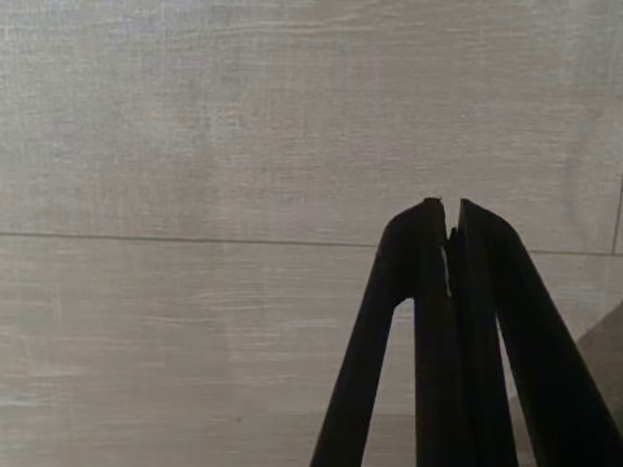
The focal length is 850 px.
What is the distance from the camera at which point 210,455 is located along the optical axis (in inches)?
20.22

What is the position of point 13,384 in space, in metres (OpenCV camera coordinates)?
(-0.174, 0.089, 0.508)

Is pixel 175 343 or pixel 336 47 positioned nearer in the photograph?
pixel 336 47

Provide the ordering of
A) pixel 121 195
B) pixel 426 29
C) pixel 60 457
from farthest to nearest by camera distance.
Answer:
pixel 60 457 > pixel 121 195 > pixel 426 29

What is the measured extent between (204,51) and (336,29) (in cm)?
6.7

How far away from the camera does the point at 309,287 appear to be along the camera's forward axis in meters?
0.467

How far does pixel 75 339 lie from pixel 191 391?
72 mm

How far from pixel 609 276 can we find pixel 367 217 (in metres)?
0.136

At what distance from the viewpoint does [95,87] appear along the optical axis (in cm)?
43.9

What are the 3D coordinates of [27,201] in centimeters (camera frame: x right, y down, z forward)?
(-15.1, -1.7, 46.5)

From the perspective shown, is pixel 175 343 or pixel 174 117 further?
pixel 175 343

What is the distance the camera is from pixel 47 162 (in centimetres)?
45.6

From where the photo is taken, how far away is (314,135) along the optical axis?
0.437 m

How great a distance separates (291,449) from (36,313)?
0.167 meters

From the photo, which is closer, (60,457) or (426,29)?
(426,29)

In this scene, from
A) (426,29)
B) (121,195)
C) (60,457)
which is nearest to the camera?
(426,29)

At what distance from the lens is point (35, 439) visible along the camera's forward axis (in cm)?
52.1

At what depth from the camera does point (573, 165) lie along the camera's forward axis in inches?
16.92

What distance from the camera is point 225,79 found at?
431 mm

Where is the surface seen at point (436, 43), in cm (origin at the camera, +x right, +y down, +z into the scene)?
(6.2, -9.3, 41.4)

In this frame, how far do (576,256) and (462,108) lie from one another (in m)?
0.103

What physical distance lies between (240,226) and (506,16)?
0.572ft

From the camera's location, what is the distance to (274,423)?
502 mm
